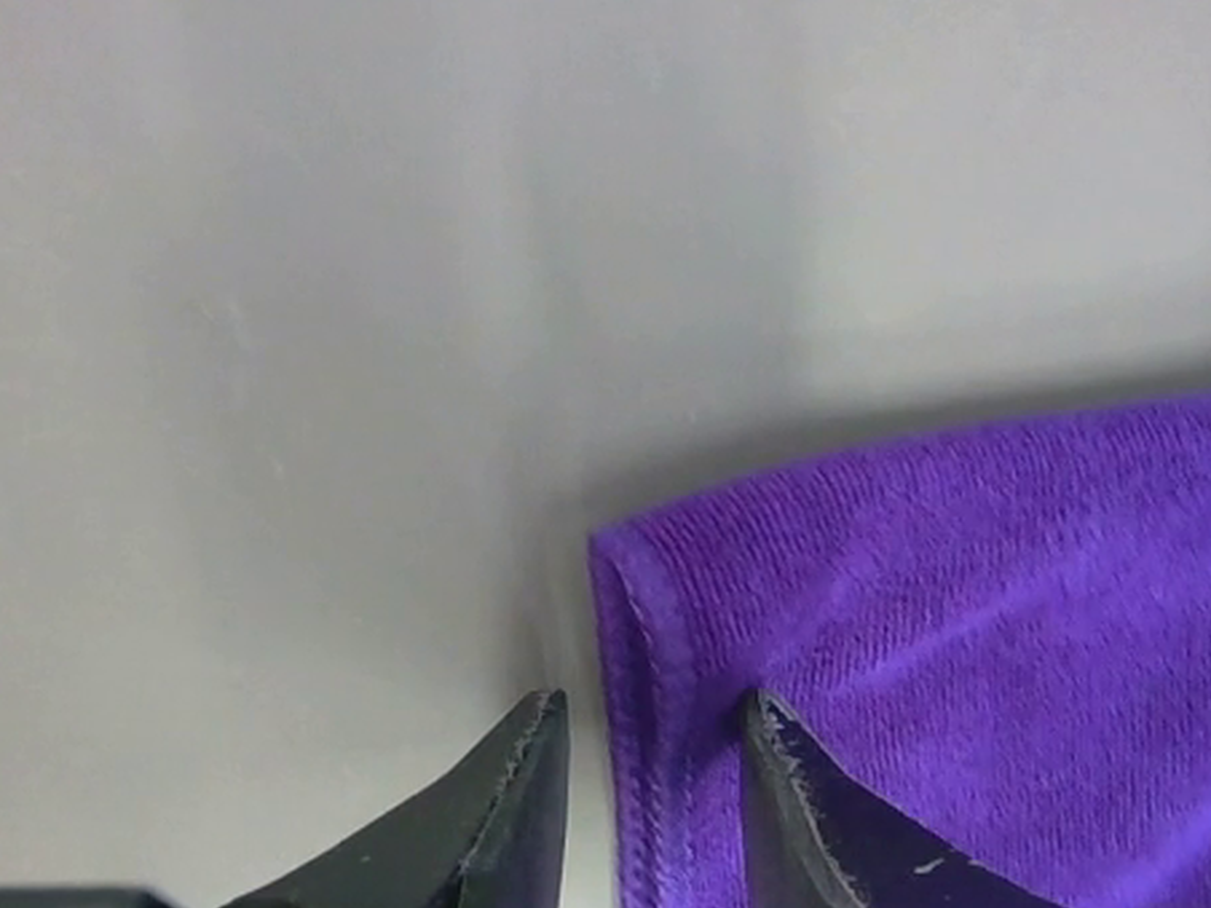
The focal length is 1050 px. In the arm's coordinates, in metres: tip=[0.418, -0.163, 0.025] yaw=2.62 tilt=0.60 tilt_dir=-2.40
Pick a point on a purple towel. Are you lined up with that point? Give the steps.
Purple towel: at (1156, 649)
Spot straight below the gripper: (645, 708)
Offset right in the picture ≈ 0.083 m
Offset up in the picture ≈ 0.002 m
Picture right, in the arm's axes = (cos(yaw), sin(yaw)) = (cos(2.62), sin(2.62)) = (-0.867, 0.498)
Picture up, in the arm's axes = (-sin(yaw), cos(yaw)) = (-0.498, -0.867)
Move = offset right × picture right + offset up × picture up = 0.083 × (-0.867, 0.498) + 0.002 × (-0.498, -0.867) = (-0.073, 0.040) m
New position = tip + move = (0.418, -0.163) + (-0.073, 0.040) = (0.345, -0.123) m
Distance to move = √((-0.073)² + 0.040²) = 0.083 m
Lined up (within 0.02 m)? 0.083 ≥ 0.02, so no
